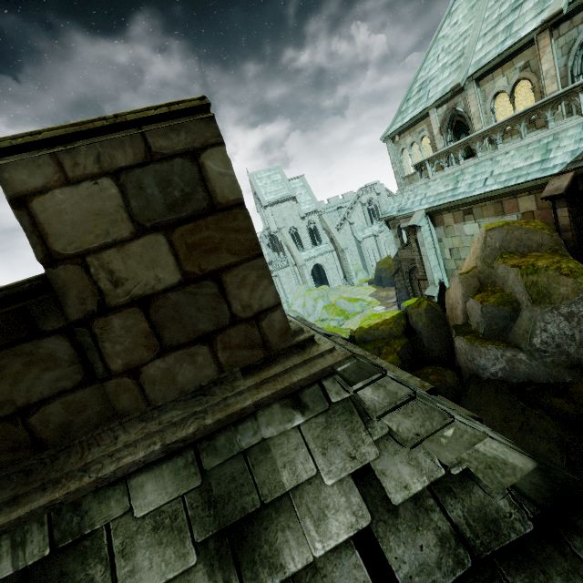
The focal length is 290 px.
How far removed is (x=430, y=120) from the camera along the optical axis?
58.7 feet

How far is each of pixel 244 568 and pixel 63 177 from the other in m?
2.53

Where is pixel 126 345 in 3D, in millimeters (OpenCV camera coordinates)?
(-1114, 365, 1965)

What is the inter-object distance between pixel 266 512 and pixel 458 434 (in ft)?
4.45

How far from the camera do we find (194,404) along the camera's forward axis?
208 centimetres

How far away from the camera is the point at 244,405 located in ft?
6.64

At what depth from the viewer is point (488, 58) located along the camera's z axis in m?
13.8

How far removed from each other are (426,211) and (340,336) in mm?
12279

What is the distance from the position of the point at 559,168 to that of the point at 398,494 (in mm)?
13029

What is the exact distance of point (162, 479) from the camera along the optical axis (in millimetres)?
1816

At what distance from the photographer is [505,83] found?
44.7 feet

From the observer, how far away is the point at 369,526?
1.75 m

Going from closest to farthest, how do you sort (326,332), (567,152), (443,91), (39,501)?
(39,501) → (326,332) → (567,152) → (443,91)

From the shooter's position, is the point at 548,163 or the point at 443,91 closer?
the point at 548,163

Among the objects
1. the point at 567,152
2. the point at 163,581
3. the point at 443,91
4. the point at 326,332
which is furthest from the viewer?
the point at 443,91

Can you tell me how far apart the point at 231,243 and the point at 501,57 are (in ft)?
59.4

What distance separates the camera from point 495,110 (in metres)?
14.5

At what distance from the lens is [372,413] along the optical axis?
6.76 ft

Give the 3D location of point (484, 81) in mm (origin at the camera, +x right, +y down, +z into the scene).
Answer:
(9511, -10366, 14391)

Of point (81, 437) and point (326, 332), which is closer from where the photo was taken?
point (81, 437)

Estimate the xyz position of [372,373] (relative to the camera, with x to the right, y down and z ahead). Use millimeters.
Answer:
(590, 603, 2133)

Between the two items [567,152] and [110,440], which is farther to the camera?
[567,152]

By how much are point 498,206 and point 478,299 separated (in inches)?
197
